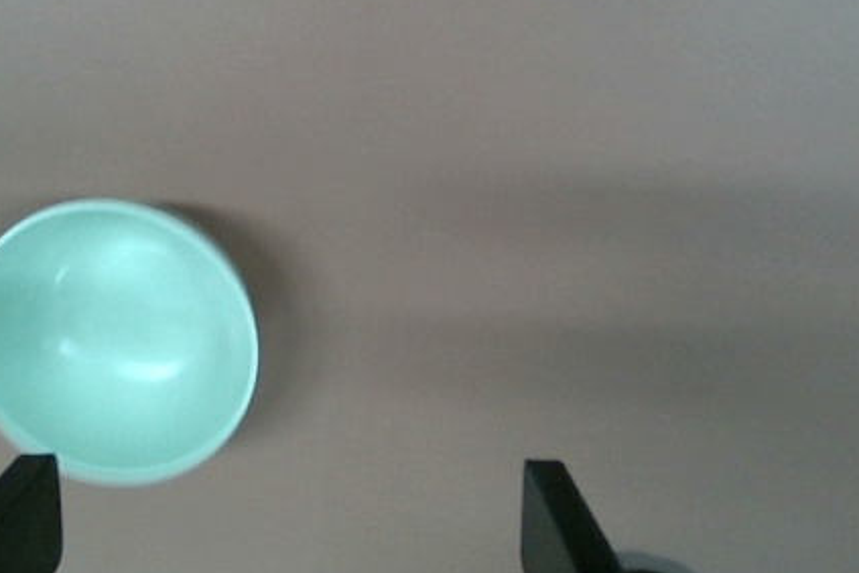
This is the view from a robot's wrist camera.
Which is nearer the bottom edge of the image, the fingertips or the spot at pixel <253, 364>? The fingertips are closer to the bottom edge than the spot at pixel <253, 364>.
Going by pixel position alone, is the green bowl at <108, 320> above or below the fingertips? In the photo, the green bowl at <108, 320> is above the fingertips.
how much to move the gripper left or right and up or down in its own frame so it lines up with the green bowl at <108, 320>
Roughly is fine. Shift 11 centimetres to the left and 3 centimetres down.
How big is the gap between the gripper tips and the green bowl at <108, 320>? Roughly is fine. 26 centimetres away.
